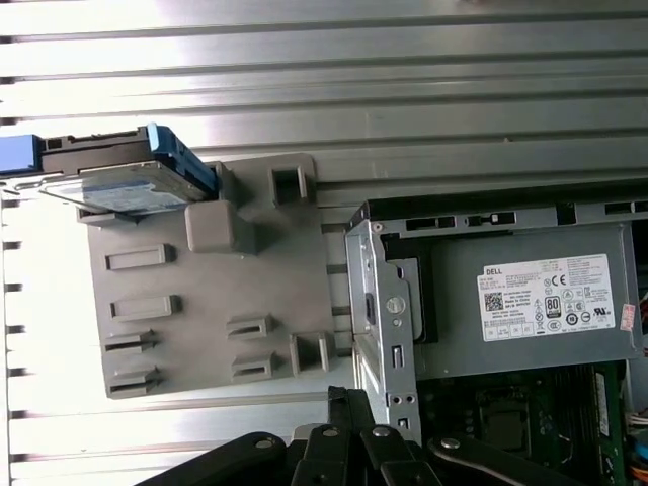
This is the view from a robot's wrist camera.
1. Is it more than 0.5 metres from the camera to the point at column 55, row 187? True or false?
false
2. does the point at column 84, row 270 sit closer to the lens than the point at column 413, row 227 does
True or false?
false
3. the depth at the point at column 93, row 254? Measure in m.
roughly 0.368 metres
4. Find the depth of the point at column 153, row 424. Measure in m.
roughly 0.372 metres
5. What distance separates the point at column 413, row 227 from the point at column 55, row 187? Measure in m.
roughly 0.217 metres
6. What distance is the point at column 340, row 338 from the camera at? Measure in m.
roughly 0.380 metres
